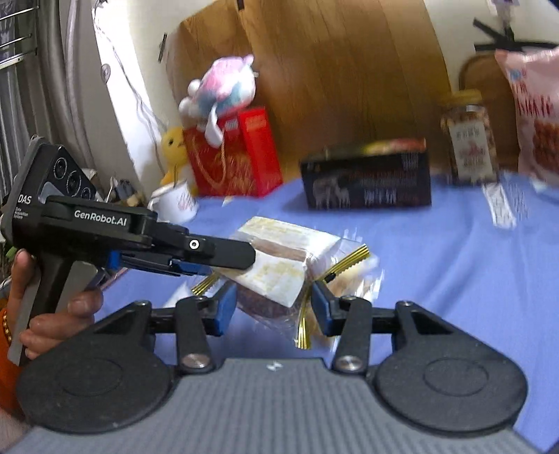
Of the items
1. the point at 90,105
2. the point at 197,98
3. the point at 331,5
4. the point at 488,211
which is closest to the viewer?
the point at 488,211

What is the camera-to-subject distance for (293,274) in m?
0.128

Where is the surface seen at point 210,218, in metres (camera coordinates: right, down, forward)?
(-0.129, -0.011, 0.526)

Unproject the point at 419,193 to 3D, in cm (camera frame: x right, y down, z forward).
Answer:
(20.5, -4.2, 32.2)

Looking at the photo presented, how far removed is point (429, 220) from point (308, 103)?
1.259 ft

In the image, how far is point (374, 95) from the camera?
0.448 metres

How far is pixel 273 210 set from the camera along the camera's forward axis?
1.498 feet

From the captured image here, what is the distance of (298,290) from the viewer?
120 millimetres

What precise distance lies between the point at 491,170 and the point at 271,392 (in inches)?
17.74

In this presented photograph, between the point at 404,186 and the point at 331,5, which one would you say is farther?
the point at 331,5

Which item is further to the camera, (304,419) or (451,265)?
(451,265)

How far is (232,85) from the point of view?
487 millimetres

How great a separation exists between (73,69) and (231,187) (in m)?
0.980

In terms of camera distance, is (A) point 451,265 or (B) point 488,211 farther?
(B) point 488,211

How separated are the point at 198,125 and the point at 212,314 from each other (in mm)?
579

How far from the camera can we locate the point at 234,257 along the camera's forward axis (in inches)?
5.24

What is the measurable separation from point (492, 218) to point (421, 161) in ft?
0.408

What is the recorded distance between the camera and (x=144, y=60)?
72.5 centimetres

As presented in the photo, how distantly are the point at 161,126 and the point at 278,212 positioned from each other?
0.660 m

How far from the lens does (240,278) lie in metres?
0.135

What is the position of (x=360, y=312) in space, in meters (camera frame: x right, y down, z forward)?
(0.030, 0.030, 0.082)

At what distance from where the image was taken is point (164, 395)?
0.140ft

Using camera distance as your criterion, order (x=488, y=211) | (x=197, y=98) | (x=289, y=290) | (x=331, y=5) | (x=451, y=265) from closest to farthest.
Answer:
(x=289, y=290), (x=451, y=265), (x=488, y=211), (x=331, y=5), (x=197, y=98)
